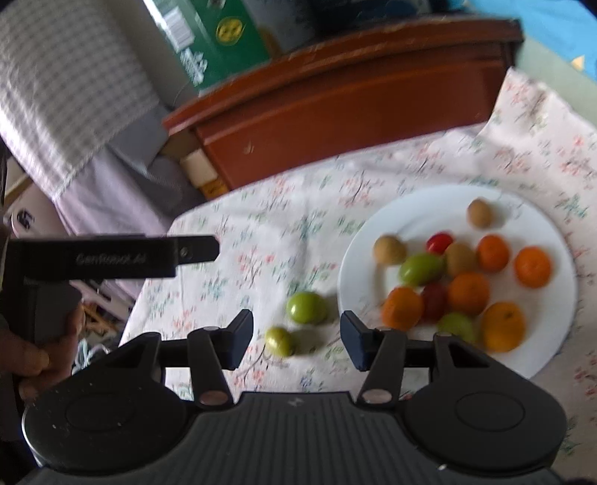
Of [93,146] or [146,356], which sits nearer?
[146,356]

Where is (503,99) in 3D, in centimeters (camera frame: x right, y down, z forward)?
(24.7, -18.0, 22.3)

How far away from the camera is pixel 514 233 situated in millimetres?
190

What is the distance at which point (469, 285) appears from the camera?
0.534 ft

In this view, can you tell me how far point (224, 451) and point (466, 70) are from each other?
39.0cm

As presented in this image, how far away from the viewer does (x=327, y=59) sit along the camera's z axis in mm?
249

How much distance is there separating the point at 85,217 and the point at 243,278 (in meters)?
0.483

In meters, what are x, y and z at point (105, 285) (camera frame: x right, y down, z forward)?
(-0.594, 0.107, 0.723)

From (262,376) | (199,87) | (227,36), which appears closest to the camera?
(262,376)

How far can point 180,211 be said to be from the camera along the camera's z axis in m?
0.594

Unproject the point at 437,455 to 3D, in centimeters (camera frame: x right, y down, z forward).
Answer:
(2.7, 3.8, 3.6)

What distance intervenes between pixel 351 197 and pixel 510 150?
221mm

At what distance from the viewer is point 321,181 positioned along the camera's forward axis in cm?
34.9

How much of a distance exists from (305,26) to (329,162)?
293 mm

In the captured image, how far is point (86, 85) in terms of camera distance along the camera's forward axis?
37.2 centimetres

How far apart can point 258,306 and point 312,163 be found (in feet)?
0.710

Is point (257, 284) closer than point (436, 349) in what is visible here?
No

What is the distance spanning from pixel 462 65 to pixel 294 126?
234mm

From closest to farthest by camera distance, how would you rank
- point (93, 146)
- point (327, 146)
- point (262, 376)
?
point (262, 376), point (327, 146), point (93, 146)

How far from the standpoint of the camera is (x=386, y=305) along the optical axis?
18.3cm

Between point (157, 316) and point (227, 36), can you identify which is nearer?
point (227, 36)

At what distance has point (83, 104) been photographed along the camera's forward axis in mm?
383

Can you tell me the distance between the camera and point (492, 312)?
0.143 m
